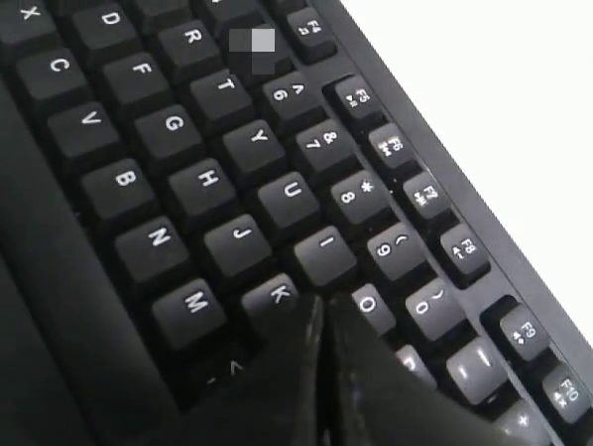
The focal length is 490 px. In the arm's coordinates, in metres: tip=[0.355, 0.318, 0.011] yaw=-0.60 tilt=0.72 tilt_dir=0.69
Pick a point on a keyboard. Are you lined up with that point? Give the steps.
Keyboard: at (216, 159)
Spot straight below the gripper: (317, 356)
Gap right in the image ≈ -0.029 m
Gap up in the image ≈ 0.054 m
Image right, in the arm's axes = (cos(yaw), sin(yaw)) = (cos(-0.60), sin(-0.60)) = (0.825, -0.565)
Image up, in the arm's axes = (-sin(yaw), cos(yaw)) = (0.565, 0.825)
Move = gap right × image right + gap up × image up = -0.029 × (0.825, -0.565) + 0.054 × (0.565, 0.825) = (0.007, 0.061) m
New position = tip + move = (0.355, 0.318) + (0.007, 0.061) = (0.362, 0.379) m
Distance to move = √(0.007² + 0.061²) = 0.061 m
Lined up (within 0.02 m)? 0.061 ≥ 0.02, so no
